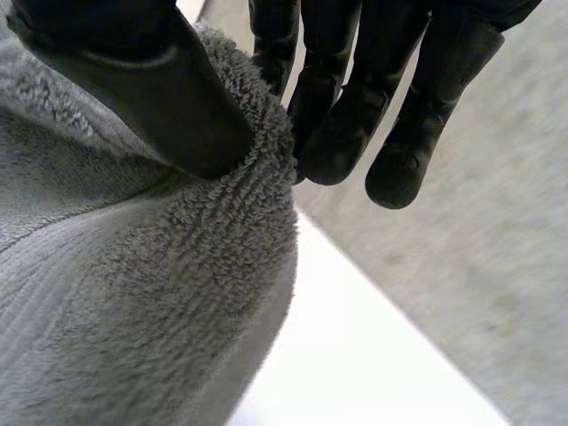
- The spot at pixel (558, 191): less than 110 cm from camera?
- Yes
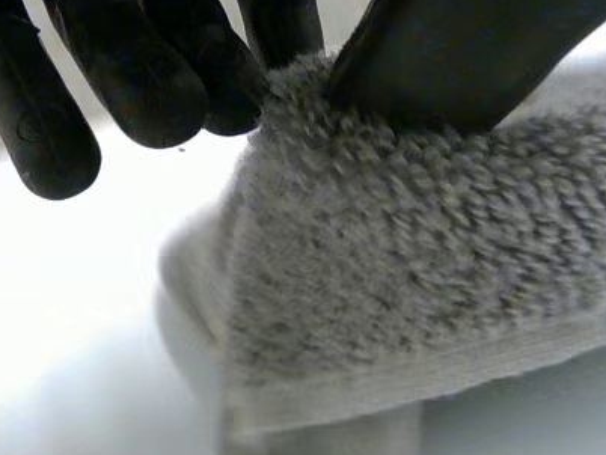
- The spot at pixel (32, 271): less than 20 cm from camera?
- No
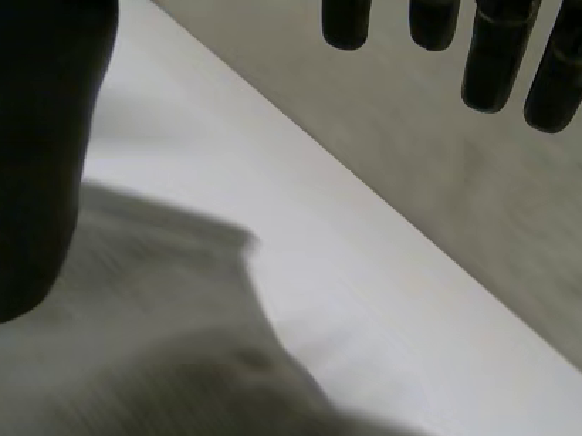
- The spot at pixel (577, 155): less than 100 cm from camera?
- Yes
